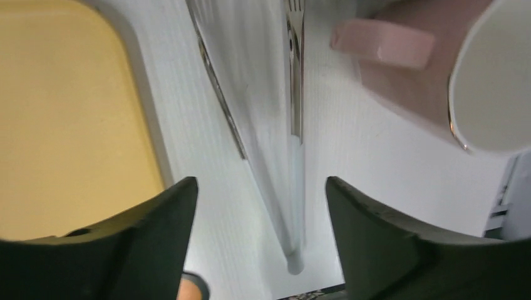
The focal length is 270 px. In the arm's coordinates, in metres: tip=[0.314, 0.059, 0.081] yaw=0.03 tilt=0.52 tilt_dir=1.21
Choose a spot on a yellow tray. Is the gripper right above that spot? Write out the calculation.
Yellow tray: pixel (80, 172)
Where the gripper would land: (241, 133)
Error right in the image ~ -0.126 m
Error up in the image ~ -0.022 m
Image right, in the arm's axes = (cos(yaw), sin(yaw)) = (cos(0.03), sin(0.03)) = (1.000, 0.030)
Image up, in the arm's axes = (-sin(yaw), cos(yaw)) = (-0.030, 1.000)
Move = error right * image right + error up * image up = -0.126 * (1.000, 0.030) + (-0.022) * (-0.030, 1.000) = (-0.125, -0.026) m
Target = tip + move = (0.314, 0.059) + (-0.125, -0.026) = (0.189, 0.033) m
Distance to move = sqrt((-0.125)**2 + (-0.026)**2) = 0.128 m
Lined up (within 0.02 m)? 0.128 >= 0.02, so no
